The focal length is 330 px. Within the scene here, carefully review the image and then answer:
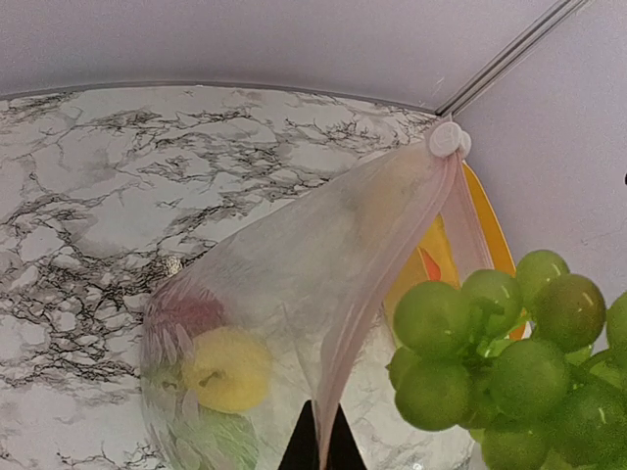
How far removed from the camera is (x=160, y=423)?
0.926 ft

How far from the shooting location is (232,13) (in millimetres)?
391

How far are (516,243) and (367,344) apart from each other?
19.43 inches

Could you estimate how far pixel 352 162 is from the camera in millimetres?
551

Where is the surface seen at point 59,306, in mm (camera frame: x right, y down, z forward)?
(-283, 71, 278)

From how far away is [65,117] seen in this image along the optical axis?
0.348 m

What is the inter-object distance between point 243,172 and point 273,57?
225 mm

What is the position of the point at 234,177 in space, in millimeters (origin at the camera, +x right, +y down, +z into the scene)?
(-116, -87, 437)

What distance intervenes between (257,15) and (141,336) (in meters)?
0.460

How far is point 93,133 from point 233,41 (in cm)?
25.3

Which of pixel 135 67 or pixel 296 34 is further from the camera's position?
pixel 296 34

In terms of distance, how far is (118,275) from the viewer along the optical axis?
0.323m

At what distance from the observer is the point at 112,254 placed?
32.7 cm

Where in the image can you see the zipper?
(348, 353)

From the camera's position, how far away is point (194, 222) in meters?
0.388

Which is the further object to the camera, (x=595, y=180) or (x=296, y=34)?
(x=595, y=180)

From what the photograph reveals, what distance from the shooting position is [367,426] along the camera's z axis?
385mm
